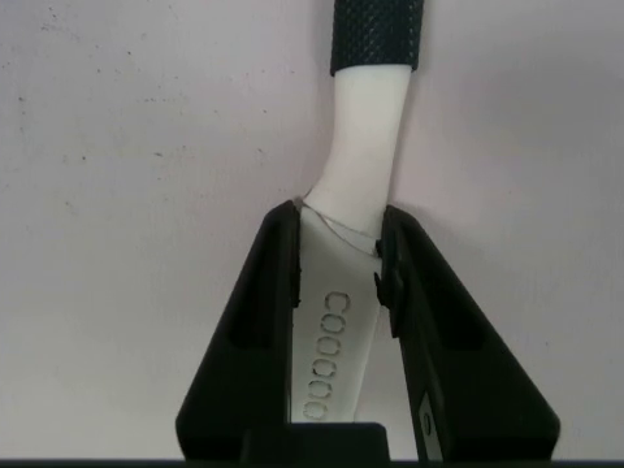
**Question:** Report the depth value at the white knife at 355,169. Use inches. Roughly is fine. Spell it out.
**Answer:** four inches

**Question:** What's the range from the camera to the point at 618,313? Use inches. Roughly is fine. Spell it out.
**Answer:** five inches

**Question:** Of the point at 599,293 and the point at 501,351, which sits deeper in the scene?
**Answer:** the point at 599,293

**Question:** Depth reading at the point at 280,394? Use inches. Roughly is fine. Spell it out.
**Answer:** three inches

